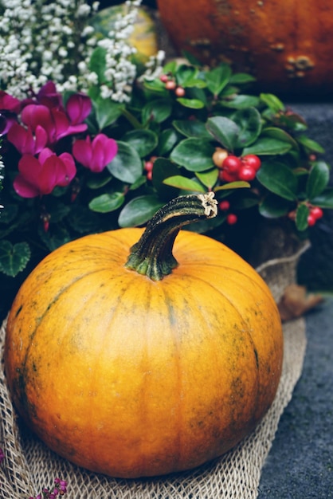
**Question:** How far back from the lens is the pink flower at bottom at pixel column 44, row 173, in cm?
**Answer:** 47.5 centimeters.

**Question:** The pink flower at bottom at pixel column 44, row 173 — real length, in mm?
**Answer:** 38 millimeters.

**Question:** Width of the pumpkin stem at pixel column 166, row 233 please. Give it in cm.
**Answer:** 2.7 centimeters.

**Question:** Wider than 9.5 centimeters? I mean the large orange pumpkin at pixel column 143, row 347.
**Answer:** Yes.

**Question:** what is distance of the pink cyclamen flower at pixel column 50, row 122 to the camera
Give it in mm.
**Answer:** 501 millimeters.

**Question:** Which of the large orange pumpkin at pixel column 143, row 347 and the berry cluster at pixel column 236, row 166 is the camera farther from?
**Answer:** The berry cluster.

